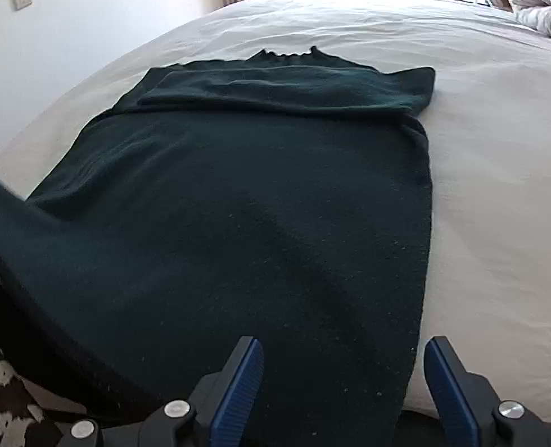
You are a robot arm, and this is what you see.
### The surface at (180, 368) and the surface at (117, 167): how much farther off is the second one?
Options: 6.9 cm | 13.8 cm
13.8 cm

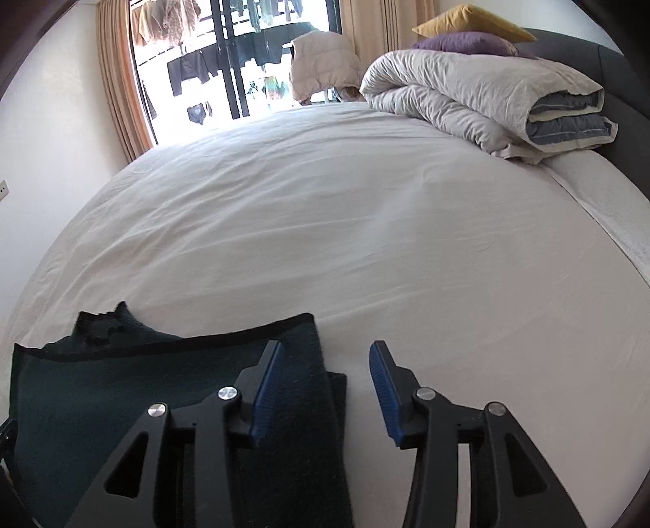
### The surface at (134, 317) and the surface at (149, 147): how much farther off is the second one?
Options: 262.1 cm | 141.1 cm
141.1 cm

